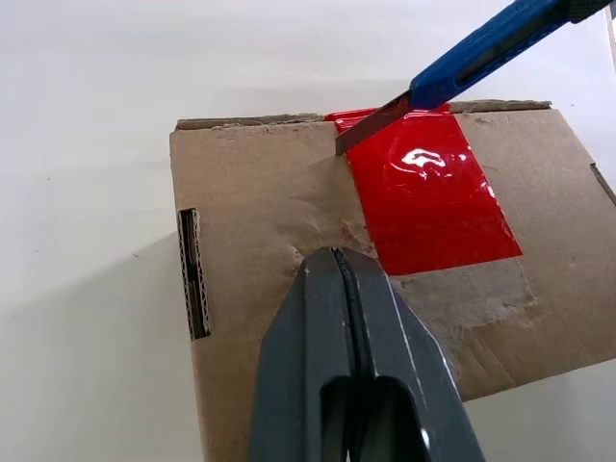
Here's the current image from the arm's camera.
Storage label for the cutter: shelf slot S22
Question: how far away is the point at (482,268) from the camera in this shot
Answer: 10.9 cm

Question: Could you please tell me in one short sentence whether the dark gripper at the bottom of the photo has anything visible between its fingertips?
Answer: No, nothing is visible between the gripper's fingertips.

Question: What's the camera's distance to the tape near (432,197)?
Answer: 11.9 cm

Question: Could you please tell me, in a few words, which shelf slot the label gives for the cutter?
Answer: Shelf slot S22

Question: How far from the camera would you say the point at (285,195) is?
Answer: 11.2 cm

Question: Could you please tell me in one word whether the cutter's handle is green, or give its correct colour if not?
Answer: Blue

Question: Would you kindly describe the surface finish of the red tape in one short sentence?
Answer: The red tape has a smooth, glossy surface with bright reflections.

